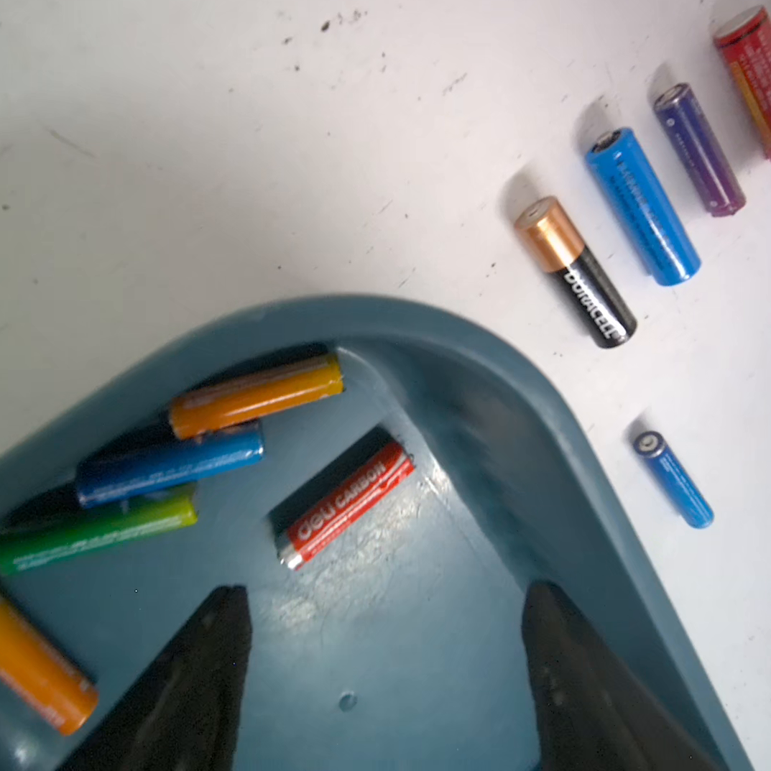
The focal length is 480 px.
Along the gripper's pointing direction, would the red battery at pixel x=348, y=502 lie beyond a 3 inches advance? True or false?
false
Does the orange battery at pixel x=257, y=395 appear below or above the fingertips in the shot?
above
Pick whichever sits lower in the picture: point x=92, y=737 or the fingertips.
point x=92, y=737
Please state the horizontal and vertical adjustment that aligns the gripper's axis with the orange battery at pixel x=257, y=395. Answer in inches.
left: 1.3, up: 0.8
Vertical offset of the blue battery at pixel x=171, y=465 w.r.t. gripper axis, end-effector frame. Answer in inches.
up: 0.3
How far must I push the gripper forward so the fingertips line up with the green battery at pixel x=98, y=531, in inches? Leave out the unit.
0.8
